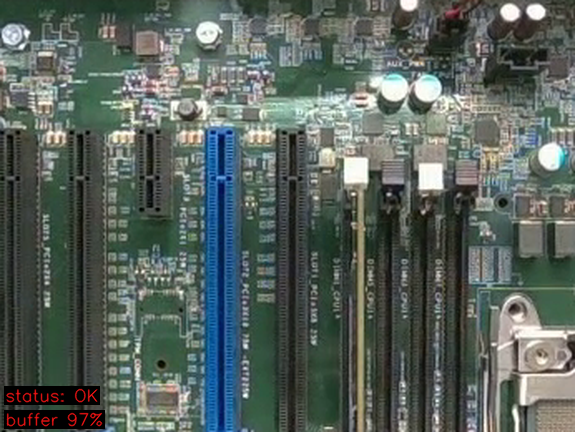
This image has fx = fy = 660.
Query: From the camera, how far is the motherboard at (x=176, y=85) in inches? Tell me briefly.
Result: I'd estimate 8.0 in.
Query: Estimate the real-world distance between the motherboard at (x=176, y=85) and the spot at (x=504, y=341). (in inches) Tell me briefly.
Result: About 4.9 in apart.
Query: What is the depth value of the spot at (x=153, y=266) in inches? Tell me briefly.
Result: The camera is 7.9 in from the spot at (x=153, y=266).
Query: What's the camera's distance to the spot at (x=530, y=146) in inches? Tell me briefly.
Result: Close to 7.7 in.
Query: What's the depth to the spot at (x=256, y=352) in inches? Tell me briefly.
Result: About 7.7 in.
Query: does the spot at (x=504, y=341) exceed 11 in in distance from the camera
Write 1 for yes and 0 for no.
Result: 0
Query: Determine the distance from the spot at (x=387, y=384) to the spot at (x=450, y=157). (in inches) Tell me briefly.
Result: About 2.8 in, straight-line.
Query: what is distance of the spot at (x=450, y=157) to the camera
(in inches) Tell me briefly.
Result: Depth: 7.7 in.
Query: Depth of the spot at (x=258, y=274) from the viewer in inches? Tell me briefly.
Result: Around 7.8 in.
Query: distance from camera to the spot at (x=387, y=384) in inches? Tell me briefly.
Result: Around 7.5 in.
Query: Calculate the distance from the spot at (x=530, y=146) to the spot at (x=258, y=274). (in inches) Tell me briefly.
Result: Looks like 3.6 in.
